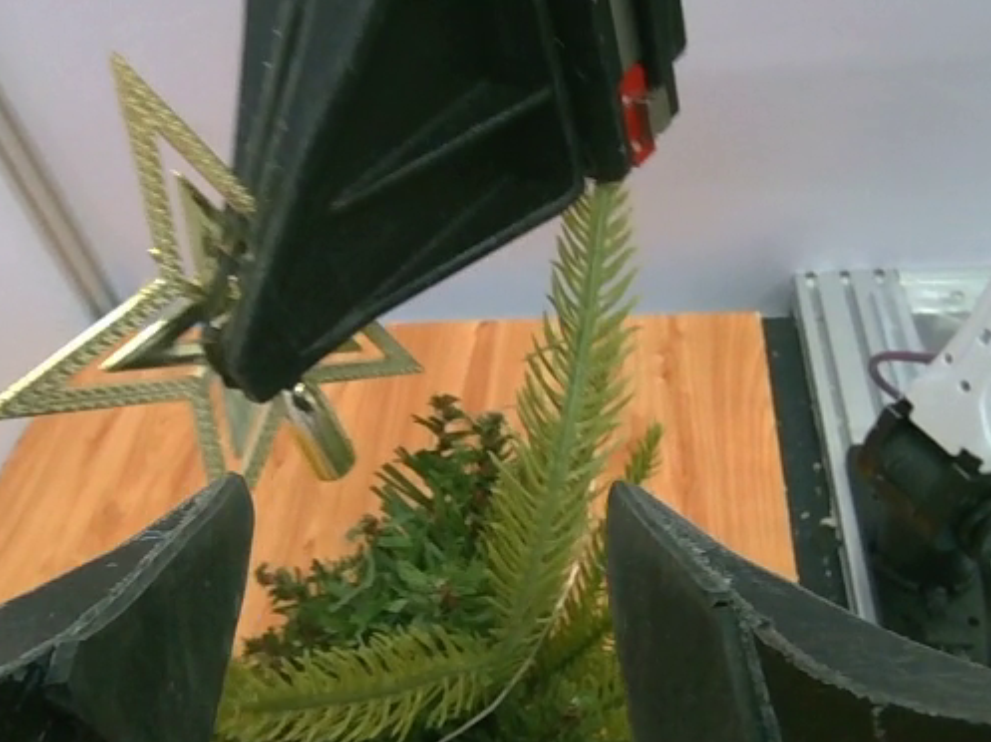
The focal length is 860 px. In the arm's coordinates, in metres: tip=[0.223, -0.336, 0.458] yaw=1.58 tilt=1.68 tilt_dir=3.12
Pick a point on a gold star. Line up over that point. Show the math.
Gold star: at (126, 366)
Spot straight below the gripper: (502, 724)
Gap right in the picture ≈ -0.043 m
Gap up in the picture ≈ 0.011 m
Picture right, in the arm's axes = (cos(yaw), sin(yaw)) = (cos(1.58), sin(1.58)) = (-0.009, 1.000)
Picture up, in the arm's axes = (-sin(yaw), cos(yaw)) = (-1.000, -0.009)
Move = gap right * picture right + gap up * picture up = -0.043 * (-0.009, 1.000) + 0.011 * (-1.000, -0.009) = (-0.011, -0.043) m
Goal = tip + move = (0.223, -0.336) + (-0.011, -0.043) = (0.212, -0.379) m
Distance to move = sqrt((-0.011)^2 + (-0.043)^2) = 0.044 m
Already lined up (within 0.02 m)? 0.044 >= 0.02, so no
